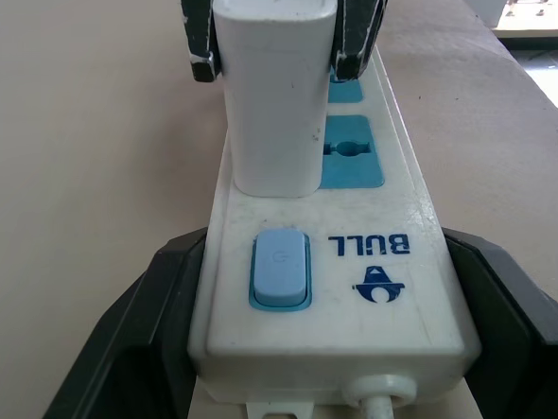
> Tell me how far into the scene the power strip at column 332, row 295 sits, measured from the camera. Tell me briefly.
Approximately 79 mm.
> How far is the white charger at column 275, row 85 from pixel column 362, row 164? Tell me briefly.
It's about 44 mm.
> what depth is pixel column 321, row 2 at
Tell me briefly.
It's roughly 66 mm from the lens.
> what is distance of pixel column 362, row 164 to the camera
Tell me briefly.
It's roughly 107 mm from the lens.
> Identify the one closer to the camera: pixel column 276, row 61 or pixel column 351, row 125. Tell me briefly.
Pixel column 276, row 61 is the nearer one.
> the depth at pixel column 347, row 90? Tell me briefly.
134 mm.
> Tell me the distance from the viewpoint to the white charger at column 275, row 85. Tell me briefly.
About 72 mm from the camera.
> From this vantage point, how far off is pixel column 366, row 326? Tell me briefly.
74 mm from the camera.
